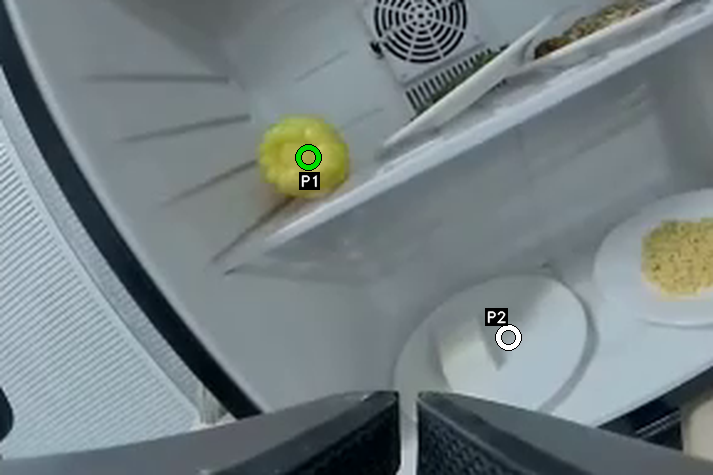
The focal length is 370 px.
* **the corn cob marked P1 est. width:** 49 mm.
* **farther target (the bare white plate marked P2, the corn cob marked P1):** The bare white plate.
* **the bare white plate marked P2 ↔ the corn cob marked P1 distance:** 196 mm.
